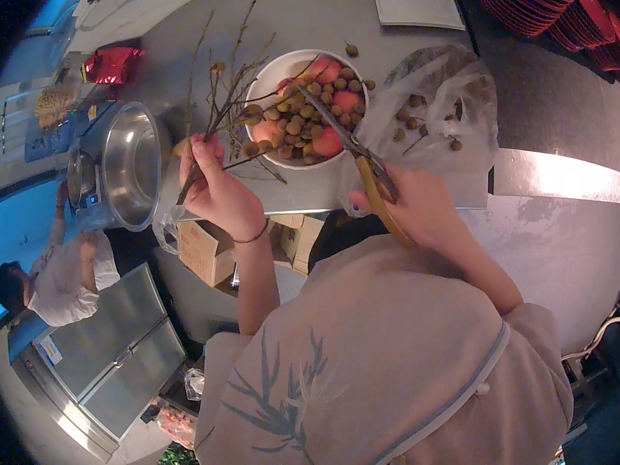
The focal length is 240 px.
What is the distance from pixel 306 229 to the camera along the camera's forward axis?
3.856 ft

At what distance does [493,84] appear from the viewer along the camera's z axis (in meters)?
0.315

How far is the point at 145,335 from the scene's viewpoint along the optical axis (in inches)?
63.05

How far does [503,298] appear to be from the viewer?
0.713ft

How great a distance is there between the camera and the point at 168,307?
2.011 m

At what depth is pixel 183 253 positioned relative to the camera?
122.4 cm

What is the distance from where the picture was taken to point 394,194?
236 millimetres

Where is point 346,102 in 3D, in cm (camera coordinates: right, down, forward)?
(6.2, -23.4, 38.0)

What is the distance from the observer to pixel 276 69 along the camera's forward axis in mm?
386

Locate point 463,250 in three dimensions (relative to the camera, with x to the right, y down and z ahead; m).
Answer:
(0.169, 0.020, 0.226)

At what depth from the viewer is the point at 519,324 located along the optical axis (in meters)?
0.186

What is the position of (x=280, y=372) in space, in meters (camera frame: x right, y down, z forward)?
(-0.029, 0.126, 0.187)
